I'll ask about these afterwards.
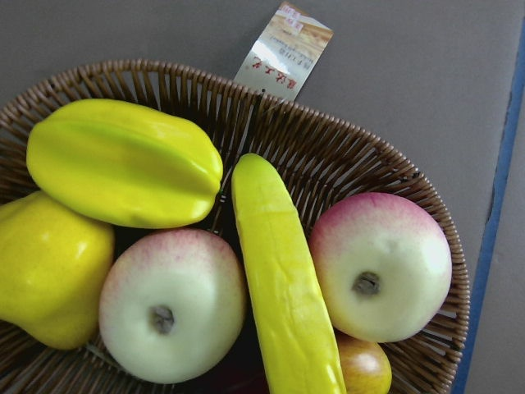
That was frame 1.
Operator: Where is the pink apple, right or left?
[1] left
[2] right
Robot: 2
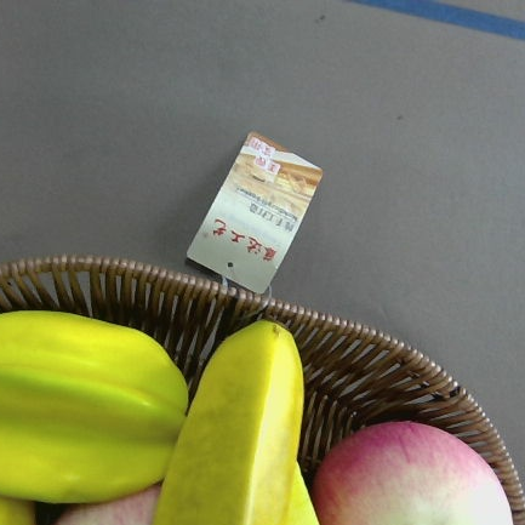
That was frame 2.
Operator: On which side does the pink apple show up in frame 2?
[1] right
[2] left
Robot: 1
